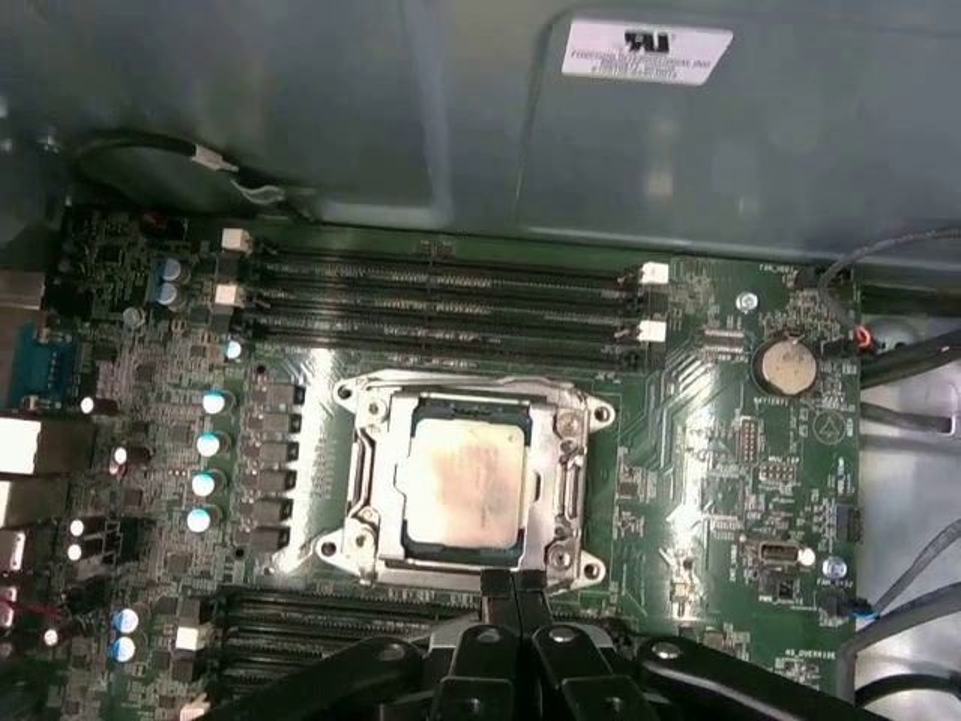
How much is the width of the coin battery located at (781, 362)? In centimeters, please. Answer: 2.3
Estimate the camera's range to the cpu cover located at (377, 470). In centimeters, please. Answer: 21.0
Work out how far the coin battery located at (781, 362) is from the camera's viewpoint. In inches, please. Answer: 8.4
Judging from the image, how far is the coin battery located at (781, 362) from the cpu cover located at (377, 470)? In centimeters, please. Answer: 15.0
